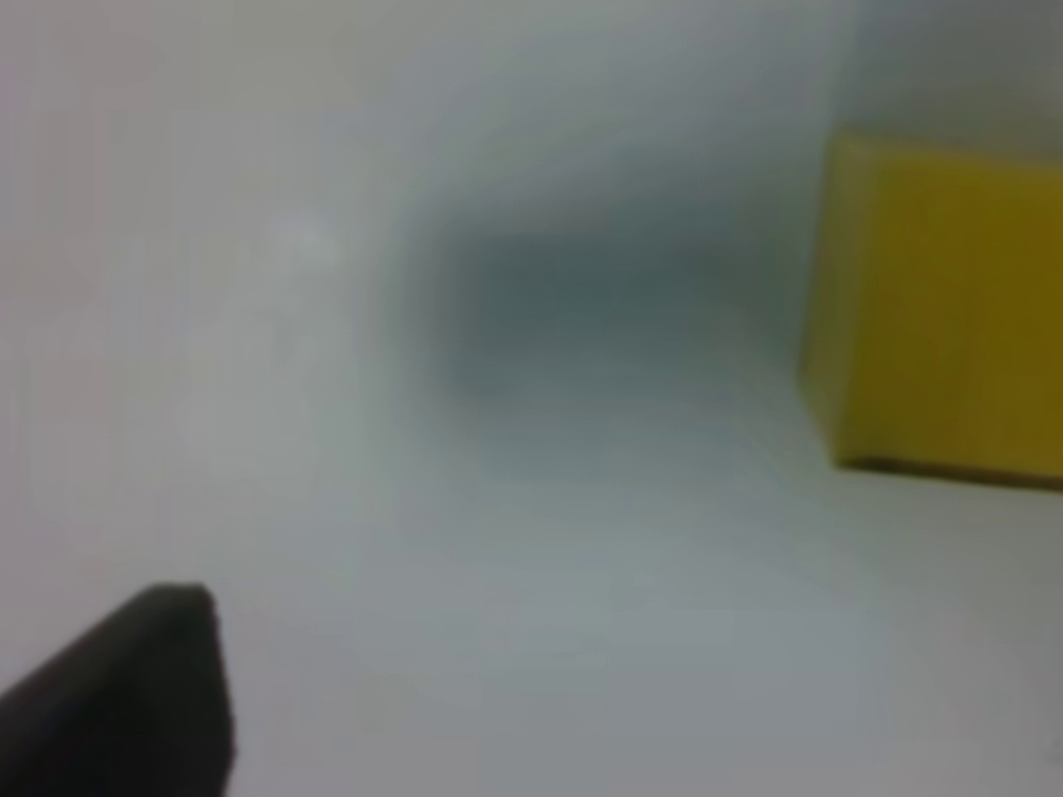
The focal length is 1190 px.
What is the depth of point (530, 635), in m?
0.196
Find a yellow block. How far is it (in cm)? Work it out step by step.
Pixel: (999, 317)
Endpoints: (977, 481), (1022, 160)
Size in pixels = sqrt((1022 - 977)^2 + (481 - 160)^2) = 324 px
Actual size ≈ 3.8 cm
Distance from the camera = focal length * actual size / size in pixels = 1190 * 3.8 / 324 = 14.0 cm
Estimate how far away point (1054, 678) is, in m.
0.195
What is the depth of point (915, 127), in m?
0.178
